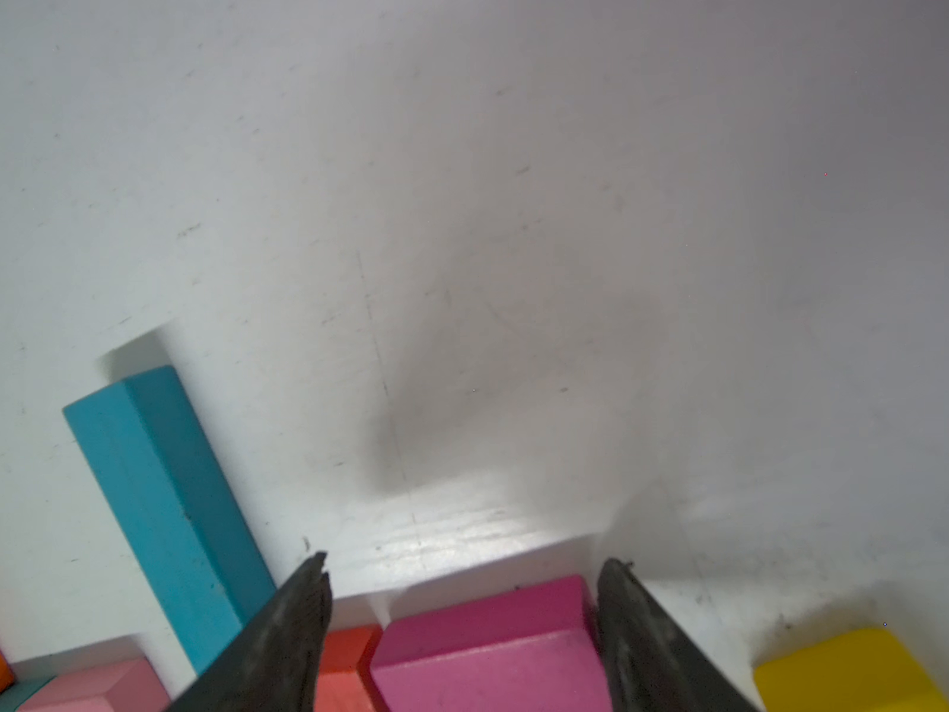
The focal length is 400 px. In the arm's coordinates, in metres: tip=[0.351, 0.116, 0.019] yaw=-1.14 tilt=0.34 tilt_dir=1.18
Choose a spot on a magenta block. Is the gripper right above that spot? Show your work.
Magenta block: at (498, 652)
Where the gripper would land: (461, 548)
Offset right in the picture ~ 0.012 m
Offset up in the picture ~ -0.014 m
Picture right, in the arm's axes = (cos(yaw), sin(yaw)) = (cos(-1.14), sin(-1.14)) = (0.418, -0.909)
Picture up, in the arm's axes = (-sin(yaw), cos(yaw)) = (0.909, 0.418)
Move = offset right * picture right + offset up * picture up = 0.012 * (0.418, -0.909) + (-0.014) * (0.909, 0.418) = (-0.008, -0.017) m
Target = tip + move = (0.351, 0.116) + (-0.008, -0.017) = (0.343, 0.099) m
Distance to move = sqrt((-0.008)**2 + (-0.017)**2) = 0.019 m
Lined up (within 0.02 m)? 0.019 < 0.02, so yes
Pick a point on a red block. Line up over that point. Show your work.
Red block: at (350, 667)
Where the gripper would land: (461, 548)
Offset right in the picture ~ -0.027 m
Offset up in the picture ~ -0.030 m
Picture right, in the arm's axes = (cos(yaw), sin(yaw)) = (cos(-1.14), sin(-1.14)) = (0.418, -0.909)
Picture up, in the arm's axes = (-sin(yaw), cos(yaw)) = (0.909, 0.418)
Move = offset right * picture right + offset up * picture up = -0.027 * (0.418, -0.909) + (-0.030) * (0.909, 0.418) = (-0.039, 0.012) m
Target = tip + move = (0.351, 0.116) + (-0.039, 0.012) = (0.312, 0.128) m
Distance to move = sqrt((-0.039)**2 + 0.012**2) = 0.041 m
Lined up before moving (within 0.02 m)? 0.041 >= 0.02, so no
